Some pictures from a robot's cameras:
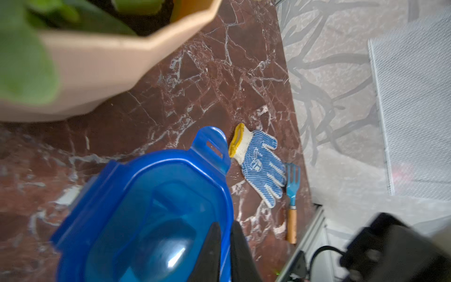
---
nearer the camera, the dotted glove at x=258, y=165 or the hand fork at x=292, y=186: The dotted glove.
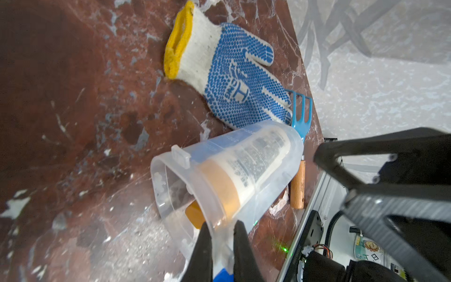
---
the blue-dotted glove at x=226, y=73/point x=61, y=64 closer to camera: Point x=61, y=64.
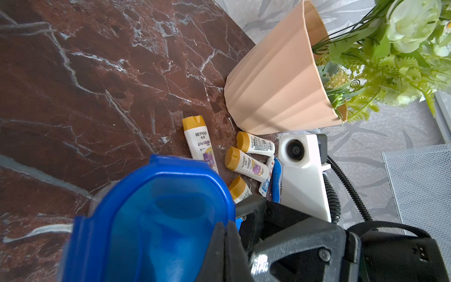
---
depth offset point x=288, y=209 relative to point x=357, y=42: -7 cm.
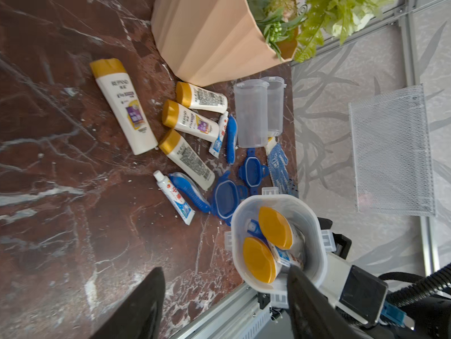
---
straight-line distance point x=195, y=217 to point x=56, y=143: 23 cm.
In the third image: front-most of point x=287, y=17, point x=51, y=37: Point x=51, y=37.
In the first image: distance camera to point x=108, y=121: 19 cm.
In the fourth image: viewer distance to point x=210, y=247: 39 cm.
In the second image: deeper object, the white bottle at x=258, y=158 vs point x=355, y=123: Point x=355, y=123.
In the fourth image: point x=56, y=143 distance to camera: 22 cm.
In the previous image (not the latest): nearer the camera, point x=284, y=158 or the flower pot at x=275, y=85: Point x=284, y=158.
